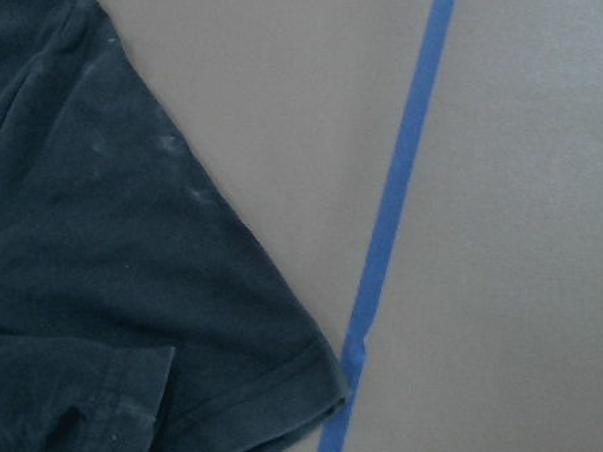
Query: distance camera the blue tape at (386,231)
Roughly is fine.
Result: 27 centimeters
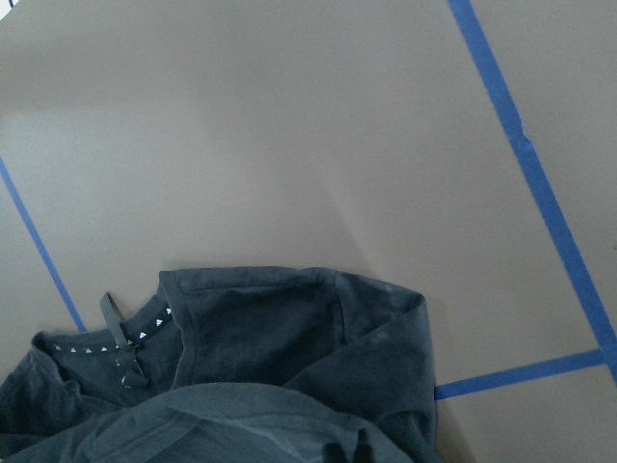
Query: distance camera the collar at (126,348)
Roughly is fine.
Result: 39 centimeters
